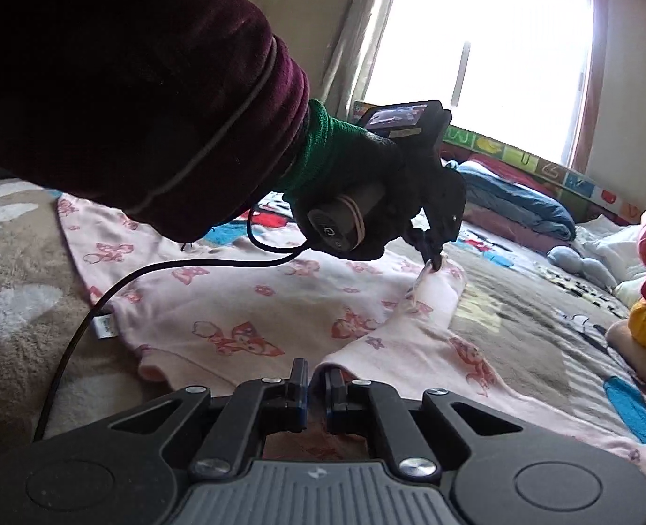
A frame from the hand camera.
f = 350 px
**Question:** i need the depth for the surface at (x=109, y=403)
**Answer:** Approx. 132 millimetres

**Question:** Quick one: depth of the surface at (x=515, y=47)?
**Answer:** Approx. 1451 millimetres

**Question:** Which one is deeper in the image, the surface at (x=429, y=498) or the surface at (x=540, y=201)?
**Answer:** The surface at (x=540, y=201)

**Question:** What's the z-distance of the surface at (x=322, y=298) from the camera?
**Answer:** Approx. 273 millimetres

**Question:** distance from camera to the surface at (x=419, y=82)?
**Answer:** Approx. 1730 millimetres

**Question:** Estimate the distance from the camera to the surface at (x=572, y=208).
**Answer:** Approx. 1381 millimetres

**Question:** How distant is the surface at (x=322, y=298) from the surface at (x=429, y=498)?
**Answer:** Approx. 229 millimetres

